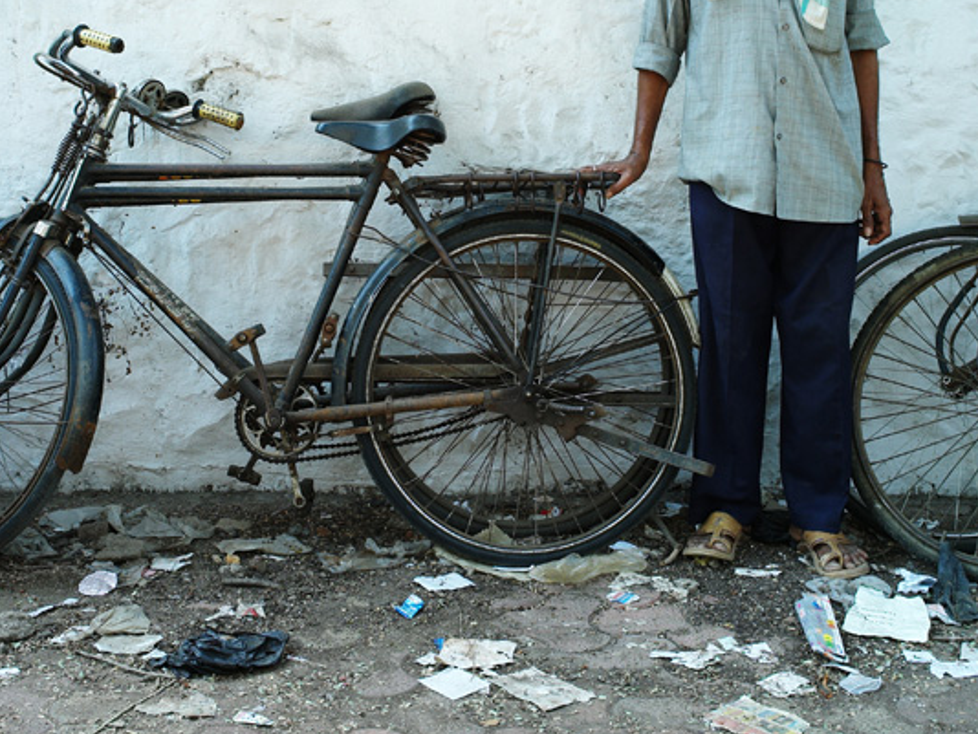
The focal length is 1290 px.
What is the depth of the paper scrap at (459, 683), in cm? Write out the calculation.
Endpoints: (419, 680), (490, 686)
True size ~ 17.4 cm
Size in pixels = sqrt((490 - 419)**2 + (686 - 680)**2) = 71 px
Depth = focal length * true size / size in pixels = 1290 * 17.4 / 71 = 316.1 cm
